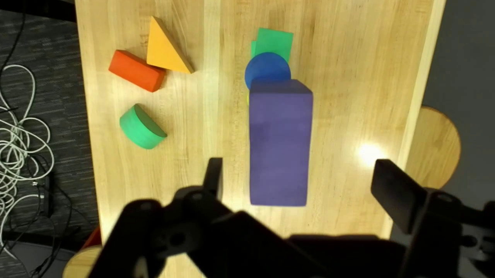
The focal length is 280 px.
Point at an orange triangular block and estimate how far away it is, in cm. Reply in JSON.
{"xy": [165, 57], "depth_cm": 44.8}
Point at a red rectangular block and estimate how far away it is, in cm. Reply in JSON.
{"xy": [129, 66], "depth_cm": 45.0}
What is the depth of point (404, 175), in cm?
13.8
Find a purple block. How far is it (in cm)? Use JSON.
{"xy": [280, 99], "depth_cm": 16.6}
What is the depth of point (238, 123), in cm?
52.1
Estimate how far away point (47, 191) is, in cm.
141.3
